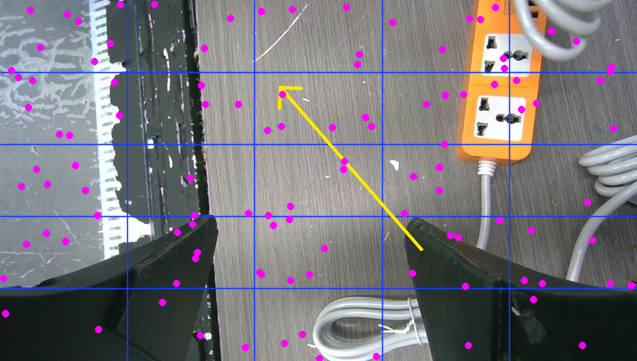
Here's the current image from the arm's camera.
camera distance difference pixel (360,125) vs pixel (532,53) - 6.1 centimeters.
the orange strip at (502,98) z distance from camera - 24.5 centimeters.
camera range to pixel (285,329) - 31.0 centimeters.
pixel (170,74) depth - 35.8 centimeters.
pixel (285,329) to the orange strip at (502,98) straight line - 27.4 centimeters.
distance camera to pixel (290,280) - 31.1 centimeters.
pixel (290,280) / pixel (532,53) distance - 27.6 centimeters.
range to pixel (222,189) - 33.5 centimeters.
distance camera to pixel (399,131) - 29.4 centimeters.
